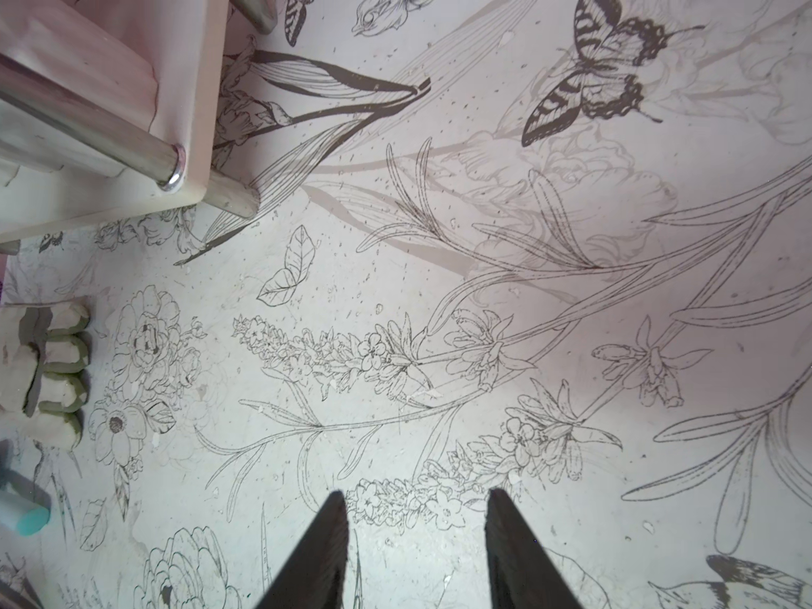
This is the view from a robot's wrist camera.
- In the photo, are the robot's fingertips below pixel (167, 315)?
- Yes.
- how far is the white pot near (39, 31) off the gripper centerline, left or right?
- Looks like 21.6 cm left.
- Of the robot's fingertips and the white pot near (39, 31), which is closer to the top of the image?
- The white pot near (39, 31) is closer to the top edge than the robot's fingertips.
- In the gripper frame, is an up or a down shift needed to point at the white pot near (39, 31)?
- Move up.
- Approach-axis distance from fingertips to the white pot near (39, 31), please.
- 18.2 cm more.
